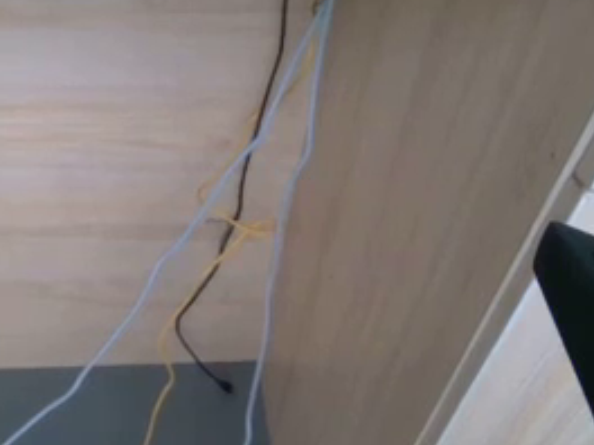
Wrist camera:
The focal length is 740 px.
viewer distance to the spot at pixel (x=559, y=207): 43.1cm
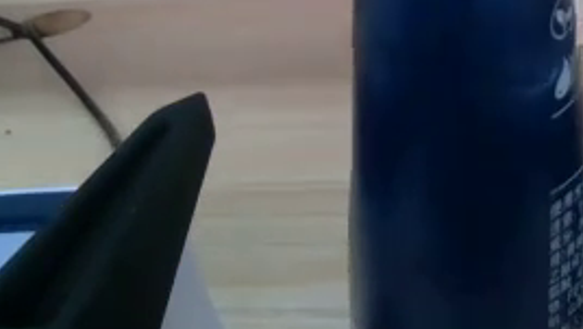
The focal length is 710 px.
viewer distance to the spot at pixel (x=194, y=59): 41.4cm
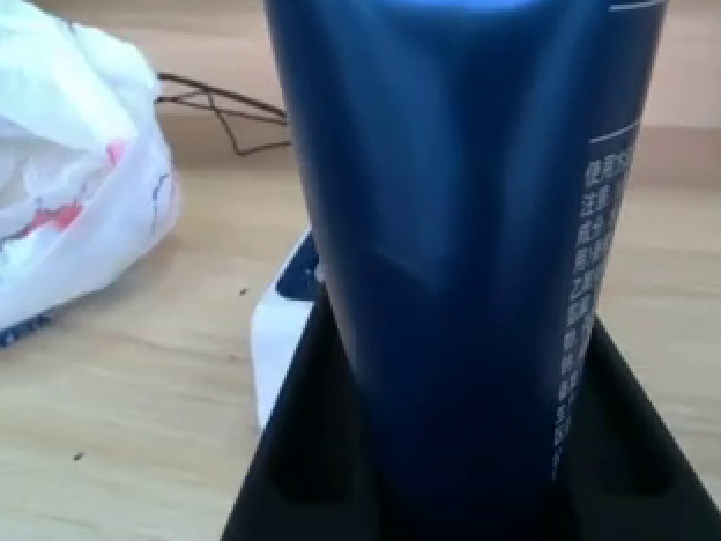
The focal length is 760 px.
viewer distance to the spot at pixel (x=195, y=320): 39.3cm
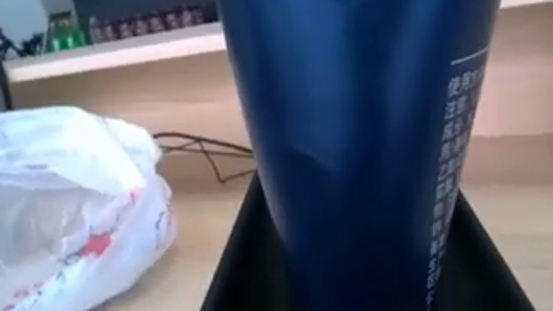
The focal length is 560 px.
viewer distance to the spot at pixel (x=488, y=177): 53.0cm
